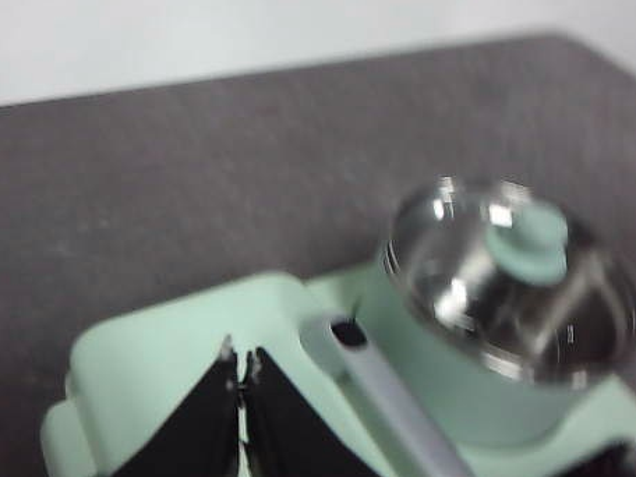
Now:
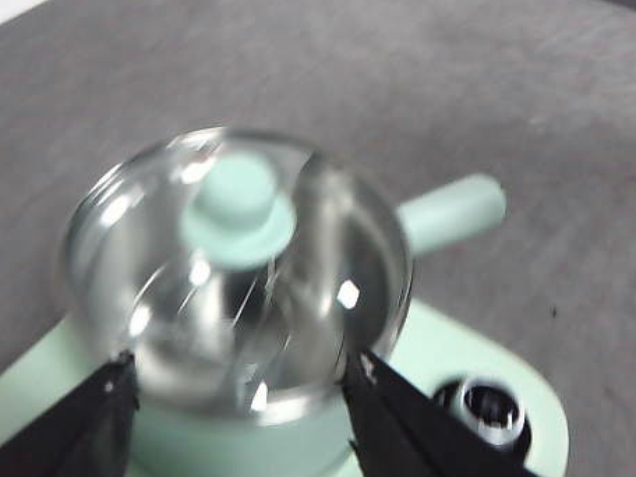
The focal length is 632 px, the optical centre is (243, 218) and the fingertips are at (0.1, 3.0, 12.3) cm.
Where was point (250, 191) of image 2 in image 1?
[550, 233]
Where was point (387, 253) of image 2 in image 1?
[620, 319]
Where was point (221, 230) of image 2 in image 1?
[516, 251]
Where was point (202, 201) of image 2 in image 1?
[511, 227]
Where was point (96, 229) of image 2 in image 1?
[423, 213]
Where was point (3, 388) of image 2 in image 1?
[309, 291]
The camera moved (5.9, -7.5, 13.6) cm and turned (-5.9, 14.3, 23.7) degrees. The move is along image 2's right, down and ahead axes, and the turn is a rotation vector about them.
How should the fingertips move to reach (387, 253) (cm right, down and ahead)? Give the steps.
In image 1: (620, 319)
Lens distortion: small
Corrected for the turn = (620, 319) rotated by (5.9, -14.3, -23.7) degrees = (429, 135)
Parallax in y = 135 - 253 = -118 px
Pixels from centre = 135 - 218 = -83 px
Depth = (focal length * move down - pixels from centre * move ahead) / parallax = (632 * (-7.5) - (-83) * 13.6) / (-118) = (-4740 - (-1128.8)) / (-118) = -3611.2 / (-118) = 30.6 cm
Right of the camera = (x - centre x) * depth / focal length = (387 - 243) * 30.6 / 632 = 7.0 cm
Down from the camera = (y - centre y) * depth / focal length = (253 - 218) * 30.6 / 632 = 1.7 cm
From the fingertips = (right, down, depth) - fingertips = (7.0, 1.7, 30.6) - (0.1, 3.0, 12.3) = (6.9, -1.3, 18.3) cm
If I closed now, would that point be between the fingertips? no
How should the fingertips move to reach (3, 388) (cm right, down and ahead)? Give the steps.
In image 1: (309, 291)
Lens distortion: small
Corrected for the turn = (309, 291) rotated by (5.9, -14.3, -23.7) degrees = (165, 227)
Parallax in x = 165 - 3 = 162 px
Pixels from centre = 165 - 243 = -78 px
Depth = (focal length * move right - pixels from centre * move ahead) / parallax = (632 * 5.9 - (-78) * 13.6) / 162 = (3728.8 - (-1060.8)) / 162 = 4789.6 / 162 = 29.6 cm
Right of the camera = (x - centre x) * depth / focal length = (3 - 243) * 29.6 / 632 = -11.2 cm
Down from the camera = (y - centre y) * depth / focal length = (388 - 218) * 29.6 / 632 = 8.0 cm
From the fingertips = (right, down, depth) - fingertips = (-11.2, 8.0, 29.6) - (0.1, 3.0, 12.3) = (-11.3, 5.0, 17.3) cm
If I closed now, would that point be between the fingertips? no
